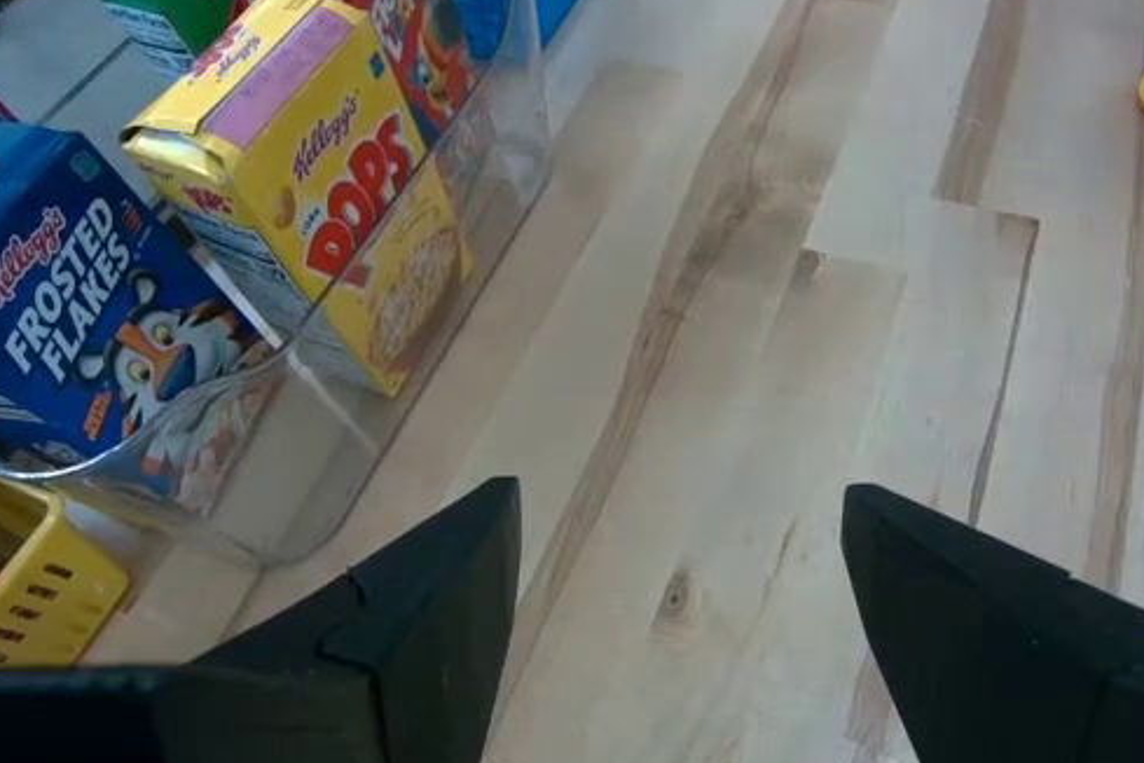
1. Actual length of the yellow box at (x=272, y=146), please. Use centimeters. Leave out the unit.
12
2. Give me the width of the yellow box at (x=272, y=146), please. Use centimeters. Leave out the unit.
8
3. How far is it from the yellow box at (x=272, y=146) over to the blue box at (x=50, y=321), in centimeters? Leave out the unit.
8
